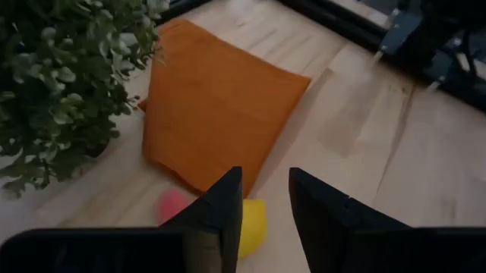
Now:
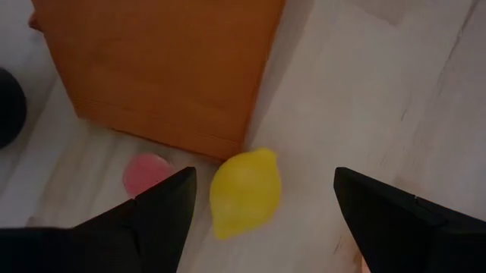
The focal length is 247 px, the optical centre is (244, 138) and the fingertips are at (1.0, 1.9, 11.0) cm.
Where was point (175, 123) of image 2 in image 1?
[202, 173]
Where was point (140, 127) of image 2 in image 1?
[179, 169]
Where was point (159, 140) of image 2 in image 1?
[187, 180]
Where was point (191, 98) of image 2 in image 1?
[216, 162]
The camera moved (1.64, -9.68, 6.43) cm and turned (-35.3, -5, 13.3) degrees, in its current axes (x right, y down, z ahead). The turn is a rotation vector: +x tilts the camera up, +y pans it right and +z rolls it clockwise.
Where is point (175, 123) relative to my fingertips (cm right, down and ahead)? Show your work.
Same point in image 1: (202, 173)
Lens distortion: small
Corrected for the turn = (202, 173) rotated by (35.3, 5, -13.3) degrees = (212, 20)
Disparity in y = 20 - 123 = -103 px
Pixels from centre = 20 - 138 = -118 px
Depth = (focal length · move down - pixels from centre · move ahead) / disparity = (247 · (-9.68) - (-118) · 6.43) / (-103) = (-2390.96 - (-758.74)) / (-103) = -1632.22 / (-103) = 15.8 cm
Right of the camera = (x - centre x) · depth / focal length = (175 - 244) · 15.8 / 247 = -4.4 cm
Down from the camera = (y - centre y) · depth / focal length = (123 - 138) · 15.8 / 247 = -1.0 cm
From the fingertips = (right, down, depth) - fingertips = (-4.4, -1.0, 15.8) - (1.0, 1.9, 11.0) = (-5.4, -2.9, 4.8) cm
Is that point where the fingertips would close? no
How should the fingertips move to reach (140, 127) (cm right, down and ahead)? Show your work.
Same point in image 1: (179, 169)
Lens distortion: small
Corrected for the turn = (179, 169) rotated by (35.3, 5, -13.3) degrees = (187, 22)
Disparity in y = 22 - 127 = -105 px
Pixels from centre = 22 - 138 = -116 px
Depth = (focal length · move down - pixels from centre · move ahead) / disparity = (247 · (-9.68) - (-116) · 6.43) / (-105) = (-2390.96 - (-745.88)) / (-105) = -1645.08 / (-105) = 15.7 cm
Right of the camera = (x - centre x) · depth / focal length = (140 - 244) · 15.7 / 247 = -6.6 cm
Down from the camera = (y - centre y) · depth / focal length = (127 - 138) · 15.7 / 247 = -0.7 cm
From the fingertips = (right, down, depth) - fingertips = (-6.6, -0.7, 15.7) - (1.0, 1.9, 11.0) = (-7.6, -2.6, 4.7) cm
Is that point where the fingertips would close? no
